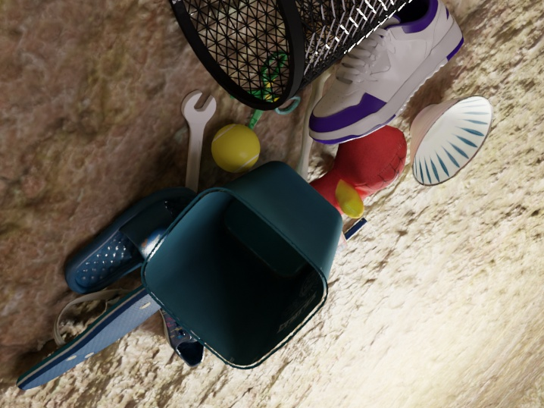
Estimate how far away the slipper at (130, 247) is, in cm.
94.6
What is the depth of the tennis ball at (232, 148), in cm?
92.9
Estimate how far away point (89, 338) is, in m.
0.96
